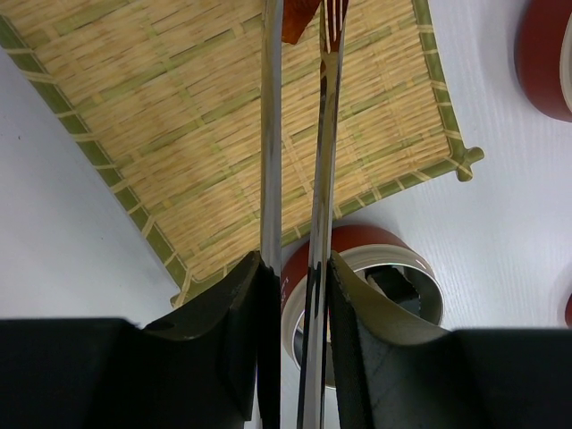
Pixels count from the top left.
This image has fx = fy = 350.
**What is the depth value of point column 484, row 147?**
256 millimetres

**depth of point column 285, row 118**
213 millimetres

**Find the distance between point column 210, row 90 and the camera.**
198 millimetres

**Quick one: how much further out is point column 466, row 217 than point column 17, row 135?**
91 millimetres

